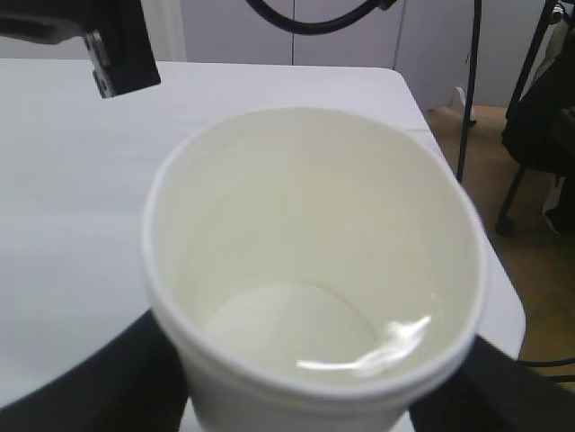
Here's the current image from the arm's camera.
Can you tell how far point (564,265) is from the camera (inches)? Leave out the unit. 48.2
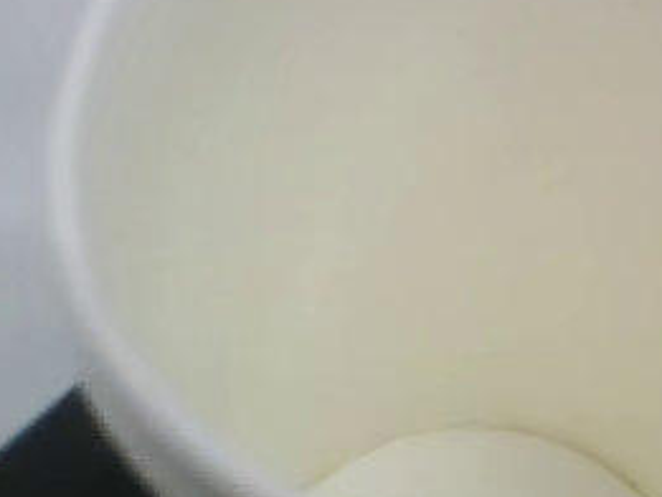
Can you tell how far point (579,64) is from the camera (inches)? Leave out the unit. 4.5
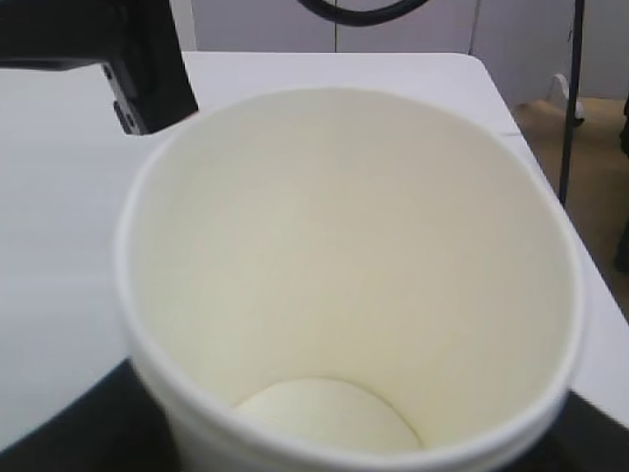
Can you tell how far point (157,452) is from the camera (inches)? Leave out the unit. 3.9
